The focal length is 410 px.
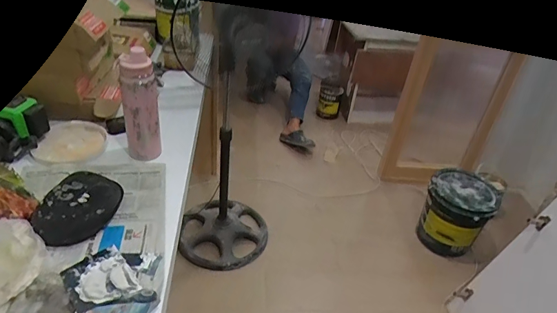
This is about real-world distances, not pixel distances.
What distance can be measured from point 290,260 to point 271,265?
8.4 cm

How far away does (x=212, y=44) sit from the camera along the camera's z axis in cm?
152.3

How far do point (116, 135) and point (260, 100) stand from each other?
1466mm

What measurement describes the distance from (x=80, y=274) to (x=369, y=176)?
1918mm

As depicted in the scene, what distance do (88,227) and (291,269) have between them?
1.076 meters

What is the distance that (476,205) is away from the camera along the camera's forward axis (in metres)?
1.840

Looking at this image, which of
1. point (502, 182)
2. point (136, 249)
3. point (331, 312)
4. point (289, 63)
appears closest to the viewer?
point (136, 249)

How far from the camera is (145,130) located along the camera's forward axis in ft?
3.118

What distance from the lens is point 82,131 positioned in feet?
3.396

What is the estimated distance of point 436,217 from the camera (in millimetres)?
1829

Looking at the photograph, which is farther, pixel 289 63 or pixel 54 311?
pixel 289 63

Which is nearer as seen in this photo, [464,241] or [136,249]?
[136,249]

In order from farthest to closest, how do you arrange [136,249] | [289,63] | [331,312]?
[289,63] > [331,312] > [136,249]

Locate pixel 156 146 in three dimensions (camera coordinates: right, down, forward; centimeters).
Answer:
(-29.4, -2.4, 97.8)

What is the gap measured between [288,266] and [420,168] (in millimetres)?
1219

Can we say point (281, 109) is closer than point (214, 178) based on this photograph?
No

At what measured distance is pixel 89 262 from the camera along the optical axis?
0.726 meters

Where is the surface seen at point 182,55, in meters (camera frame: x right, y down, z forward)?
(-0.298, -0.313, 1.257)

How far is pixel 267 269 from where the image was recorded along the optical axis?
170.1 centimetres

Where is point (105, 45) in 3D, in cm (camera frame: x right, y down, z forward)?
(-47.6, -30.5, 111.7)

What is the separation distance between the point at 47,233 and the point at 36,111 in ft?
1.171

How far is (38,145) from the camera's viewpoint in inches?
38.36

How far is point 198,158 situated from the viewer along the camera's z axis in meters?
2.047
